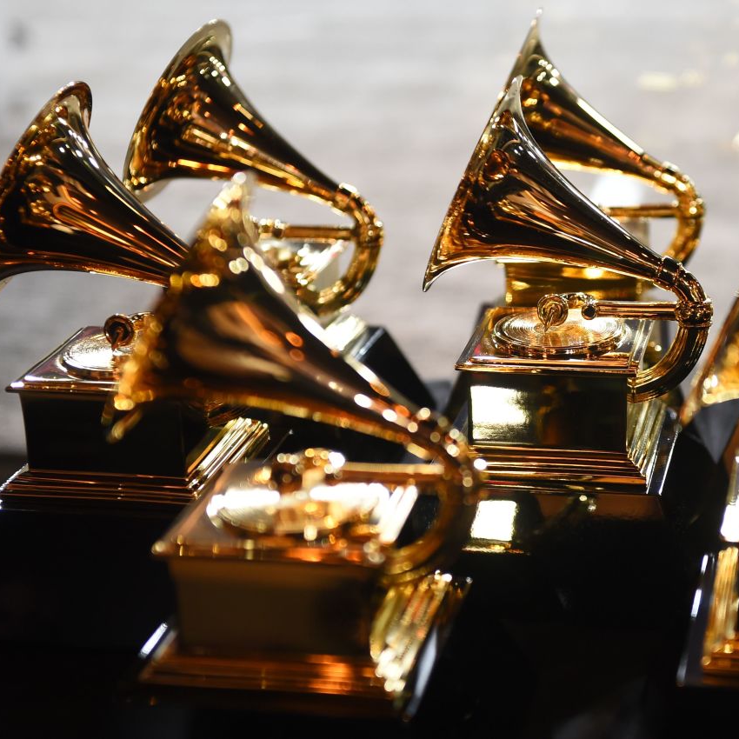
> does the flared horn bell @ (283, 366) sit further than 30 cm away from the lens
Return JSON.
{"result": true}
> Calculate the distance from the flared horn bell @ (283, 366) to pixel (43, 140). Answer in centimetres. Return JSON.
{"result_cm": 25.7}
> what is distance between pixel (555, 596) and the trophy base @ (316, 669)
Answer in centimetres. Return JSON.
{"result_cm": 16.1}
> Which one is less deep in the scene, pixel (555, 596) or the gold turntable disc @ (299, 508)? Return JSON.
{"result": "gold turntable disc @ (299, 508)"}
